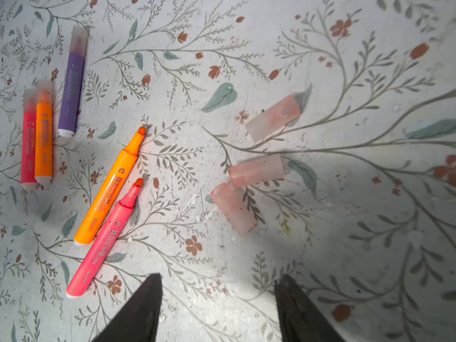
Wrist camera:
From where this photo was taken, how far away is the purple pen located at x=78, y=46? (in centimetres) No need to be exact. 24cm
To center the purple pen located at x=78, y=46 on the gripper's axis, what sideways and vertical motion is required? (in centimetres) No need to be exact. 18cm to the left / 11cm up
Give the depth of the pink pen located at x=112, y=228 relative to the camera. (in centimetres) No need to be exact. 18cm
if the hand moves 6.5cm straight ahead, does it still fall short of the yellow marker located at x=126, y=161
Write 1 for yes and 0 for no. 1
